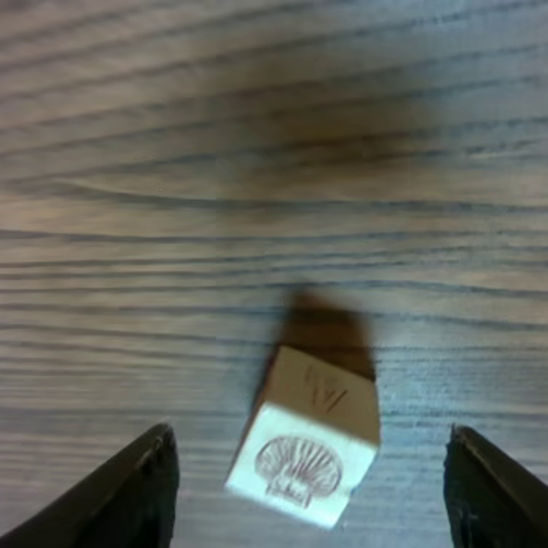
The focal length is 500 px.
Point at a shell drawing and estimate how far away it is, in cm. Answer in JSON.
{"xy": [299, 463], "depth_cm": 11.9}
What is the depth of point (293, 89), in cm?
12.1
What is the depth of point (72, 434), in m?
0.16
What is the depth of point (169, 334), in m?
0.15
